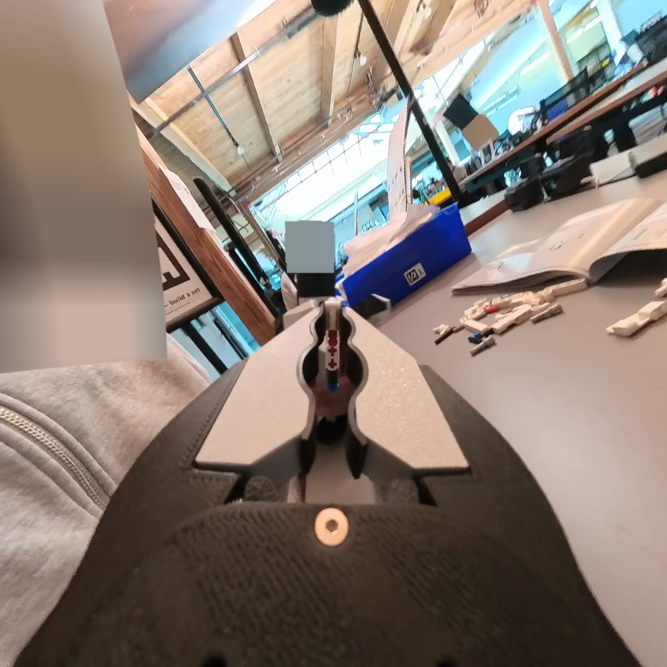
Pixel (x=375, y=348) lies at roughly 0.3 feet from the camera.
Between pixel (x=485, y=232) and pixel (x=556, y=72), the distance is 23.3 feet.
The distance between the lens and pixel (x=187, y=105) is 9.7 feet.
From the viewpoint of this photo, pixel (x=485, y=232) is 2.1 feet away.
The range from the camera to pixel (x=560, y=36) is 15.6 feet.
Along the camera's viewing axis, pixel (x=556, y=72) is 16.2 feet out.
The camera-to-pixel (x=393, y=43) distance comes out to 14.4 feet.
